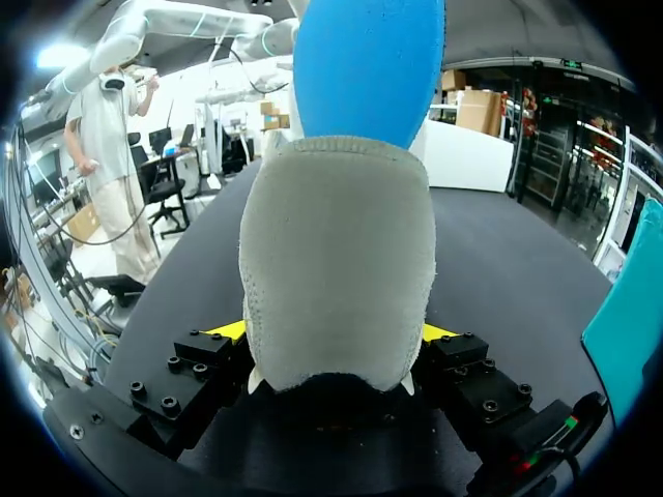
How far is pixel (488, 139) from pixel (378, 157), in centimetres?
Around 52.4 cm.
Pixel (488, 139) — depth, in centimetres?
Around 37.1 cm.
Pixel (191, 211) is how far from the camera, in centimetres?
Around 165.1 cm.
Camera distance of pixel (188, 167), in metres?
Around 2.019 m.
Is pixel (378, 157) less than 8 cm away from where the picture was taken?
Yes.
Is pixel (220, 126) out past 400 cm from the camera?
No.
